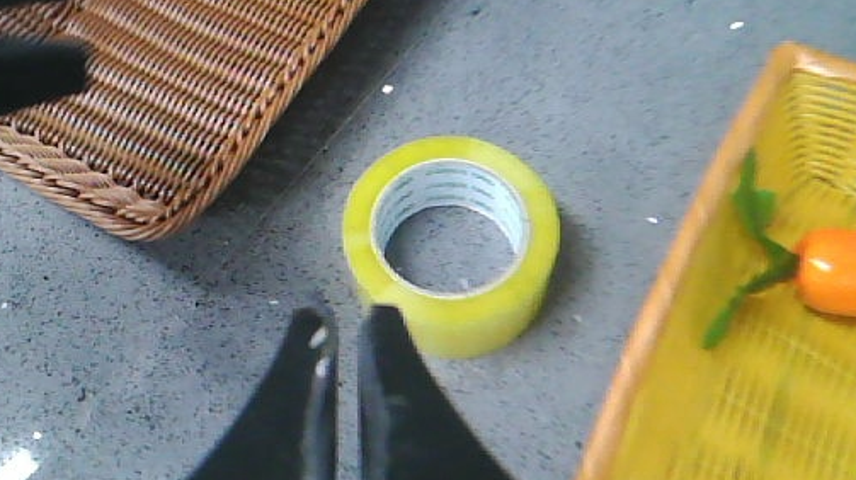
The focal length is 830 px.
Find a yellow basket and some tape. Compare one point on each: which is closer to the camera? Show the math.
Yellow basket: at (729, 457), depth ≈ 38.2 cm
Tape: at (441, 171), depth ≈ 46.1 cm
Compare the depths: 38.2 < 46.1
Closer: yellow basket
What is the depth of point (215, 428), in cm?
43.6
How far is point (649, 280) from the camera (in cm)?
44.6
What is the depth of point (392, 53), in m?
0.552
